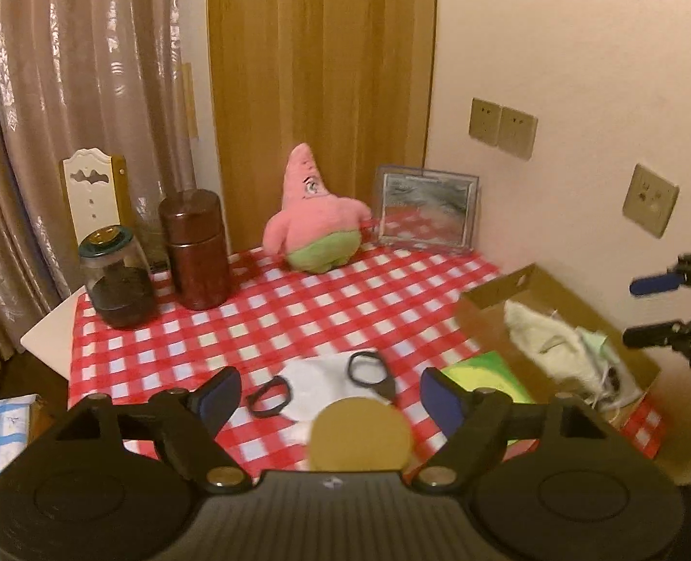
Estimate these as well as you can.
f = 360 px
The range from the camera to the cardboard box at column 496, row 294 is 24.4 inches.
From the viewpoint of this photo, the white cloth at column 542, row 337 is 18.2 inches away.
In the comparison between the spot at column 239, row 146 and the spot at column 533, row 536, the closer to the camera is the spot at column 533, row 536.
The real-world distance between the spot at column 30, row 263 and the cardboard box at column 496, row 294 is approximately 67.4 inches.
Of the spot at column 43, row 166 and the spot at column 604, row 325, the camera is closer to the spot at column 604, row 325.
